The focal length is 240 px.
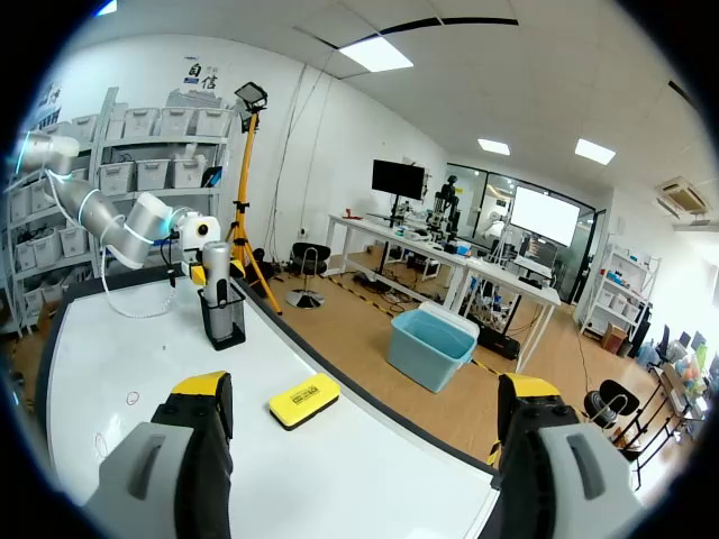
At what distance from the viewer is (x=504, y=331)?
200.6 cm

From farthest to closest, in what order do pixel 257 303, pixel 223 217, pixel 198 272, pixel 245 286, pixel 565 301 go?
pixel 565 301
pixel 223 217
pixel 245 286
pixel 257 303
pixel 198 272

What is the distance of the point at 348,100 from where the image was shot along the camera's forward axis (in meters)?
2.735

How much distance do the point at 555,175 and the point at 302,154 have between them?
513.5cm

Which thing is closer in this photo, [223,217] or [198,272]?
[198,272]

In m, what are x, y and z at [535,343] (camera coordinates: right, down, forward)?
(1.238, 0.495, 1.349)

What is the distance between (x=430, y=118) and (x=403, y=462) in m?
4.566

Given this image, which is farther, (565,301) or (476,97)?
(565,301)

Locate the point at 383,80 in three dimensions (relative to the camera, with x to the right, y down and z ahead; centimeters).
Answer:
(25.1, -268.7, 244.0)

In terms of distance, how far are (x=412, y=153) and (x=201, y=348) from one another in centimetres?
484.1

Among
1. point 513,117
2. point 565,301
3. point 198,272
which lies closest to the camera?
point 198,272

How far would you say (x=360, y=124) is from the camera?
10.017 ft

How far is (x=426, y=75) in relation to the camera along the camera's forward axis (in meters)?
2.086

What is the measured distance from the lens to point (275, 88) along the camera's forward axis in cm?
192.5

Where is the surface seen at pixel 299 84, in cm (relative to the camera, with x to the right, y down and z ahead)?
(-80.5, -232.2, 211.1)

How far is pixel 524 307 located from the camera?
3.309 meters

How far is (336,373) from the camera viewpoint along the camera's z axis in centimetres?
40.3

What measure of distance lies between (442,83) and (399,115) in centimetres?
156.4

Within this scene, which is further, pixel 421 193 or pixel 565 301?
pixel 565 301

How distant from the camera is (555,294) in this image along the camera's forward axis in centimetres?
140.3

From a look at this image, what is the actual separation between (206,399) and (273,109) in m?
2.927

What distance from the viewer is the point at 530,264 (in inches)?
62.69

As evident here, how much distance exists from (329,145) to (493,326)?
3055 mm
